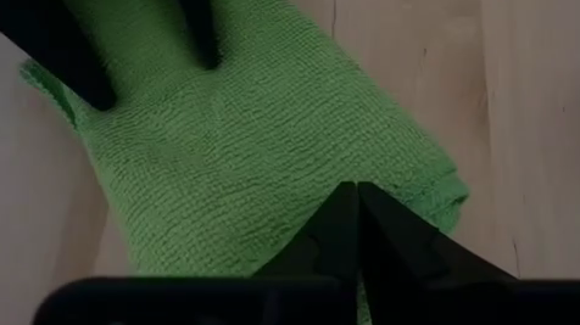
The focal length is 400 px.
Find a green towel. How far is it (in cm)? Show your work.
Pixel: (226, 147)
Opposite edges: (116, 213), (308, 19)
Apparent size = sqrt((308 - 116)^2 + (213 - 19)^2) = 273 px
Actual size: about 9.2 cm
Depth = focal length * actual size / apparent size = 400 * 9.2 / 273 = 13.5 cm
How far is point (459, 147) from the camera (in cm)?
15.4
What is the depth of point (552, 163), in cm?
15.3
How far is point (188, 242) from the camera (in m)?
0.12
